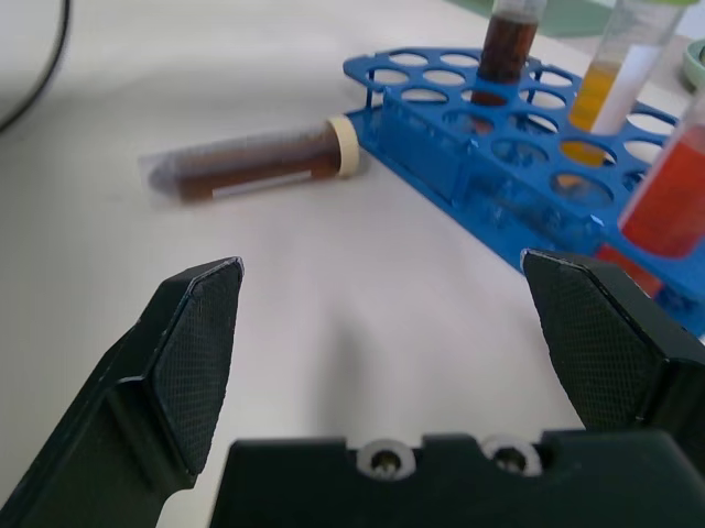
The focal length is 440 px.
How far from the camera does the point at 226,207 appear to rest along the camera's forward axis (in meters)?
0.230

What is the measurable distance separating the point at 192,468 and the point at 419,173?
0.697 feet

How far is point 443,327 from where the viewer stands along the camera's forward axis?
7.26 inches

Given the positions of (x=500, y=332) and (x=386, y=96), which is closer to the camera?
(x=500, y=332)

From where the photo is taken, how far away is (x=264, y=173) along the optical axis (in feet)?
0.768

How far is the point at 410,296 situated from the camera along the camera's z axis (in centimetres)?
19.6

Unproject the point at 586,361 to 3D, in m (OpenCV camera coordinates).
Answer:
(0.042, 0.018, 0.077)

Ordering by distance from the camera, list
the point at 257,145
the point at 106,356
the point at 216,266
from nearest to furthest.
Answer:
the point at 106,356 → the point at 216,266 → the point at 257,145

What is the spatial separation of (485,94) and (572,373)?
0.227 metres

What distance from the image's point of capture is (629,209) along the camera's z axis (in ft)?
0.554

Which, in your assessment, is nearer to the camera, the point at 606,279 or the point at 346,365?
the point at 606,279

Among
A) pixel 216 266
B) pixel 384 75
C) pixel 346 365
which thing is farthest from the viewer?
pixel 384 75

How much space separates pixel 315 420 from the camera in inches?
5.90

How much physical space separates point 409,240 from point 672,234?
110 mm

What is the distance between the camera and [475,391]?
16.3 centimetres

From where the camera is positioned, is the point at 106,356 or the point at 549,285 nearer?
the point at 106,356

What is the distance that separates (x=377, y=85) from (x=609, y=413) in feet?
0.746

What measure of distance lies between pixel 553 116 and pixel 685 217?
0.371 feet

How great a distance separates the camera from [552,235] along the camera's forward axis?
212mm

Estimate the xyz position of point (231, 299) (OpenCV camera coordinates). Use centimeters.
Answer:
(-2.6, 0.8, 9.5)

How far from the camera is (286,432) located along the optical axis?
146 millimetres

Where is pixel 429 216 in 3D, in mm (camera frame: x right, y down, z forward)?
(45, -26, 242)

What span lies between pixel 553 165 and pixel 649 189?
55 mm
